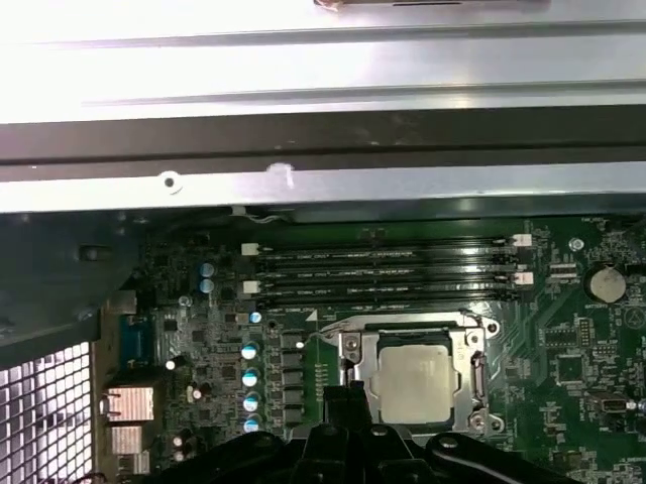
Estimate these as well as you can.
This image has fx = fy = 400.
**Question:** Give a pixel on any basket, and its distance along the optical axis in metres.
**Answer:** I can't find the basket in this picture.

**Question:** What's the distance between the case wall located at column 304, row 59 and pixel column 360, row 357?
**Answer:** 0.189 m

